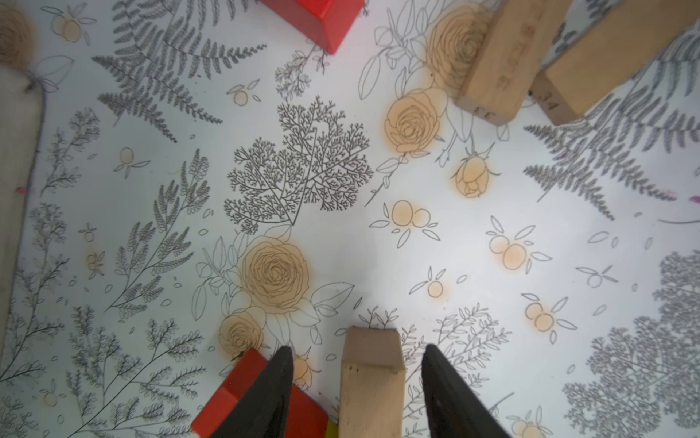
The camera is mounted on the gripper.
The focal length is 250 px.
The straight-line distance between the gripper tips and the plain wooden block at pixel column 640, row 26 is 17 centimetres.
Along the gripper's pointing direction, the red block at pixel column 322, row 19 lies ahead of the fingertips by 6 centimetres.
The gripper is lined up with the red block at pixel column 322, row 19 once it moves 1 centimetre left and 11 centimetres up.
